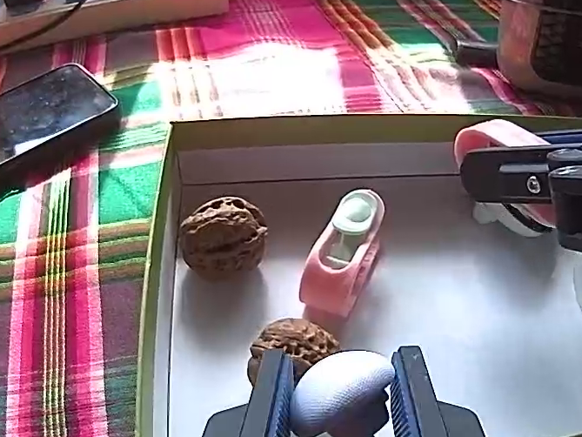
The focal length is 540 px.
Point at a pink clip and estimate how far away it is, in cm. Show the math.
Pixel: (340, 263)
Endpoints: (317, 240), (373, 264)
Size in the image = √((373 - 317)² + (264 - 240)²) = 61 px
Physical size ≈ 2.1 cm
Distance from the camera = focal length × physical size / size in the image = 540 × 2.1 / 61 = 18.6 cm
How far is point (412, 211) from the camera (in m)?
0.232
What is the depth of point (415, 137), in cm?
23.1
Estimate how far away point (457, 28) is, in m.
0.384
